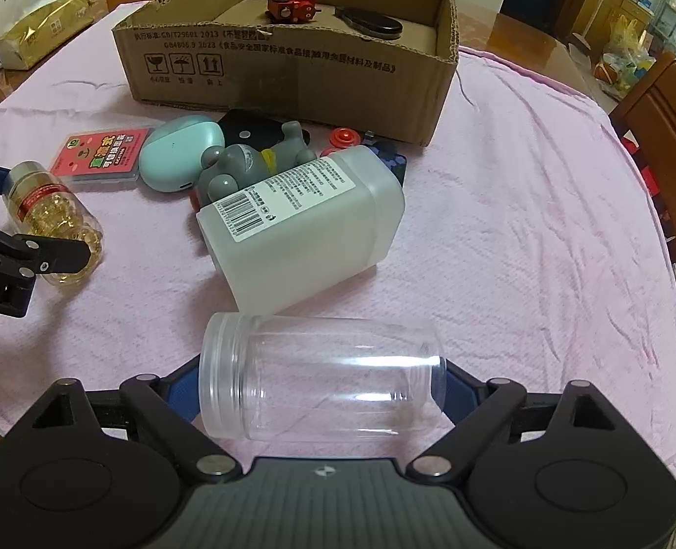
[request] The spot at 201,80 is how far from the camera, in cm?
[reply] Maybe 23 cm.
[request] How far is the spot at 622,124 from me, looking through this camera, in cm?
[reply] It's 42 cm away.
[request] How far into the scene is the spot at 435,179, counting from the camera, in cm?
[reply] It's about 24 cm away.
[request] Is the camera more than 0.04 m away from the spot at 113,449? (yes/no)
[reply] yes
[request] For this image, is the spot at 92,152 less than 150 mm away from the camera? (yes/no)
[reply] no
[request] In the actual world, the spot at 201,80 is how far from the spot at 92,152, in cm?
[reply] That's roughly 10 cm.
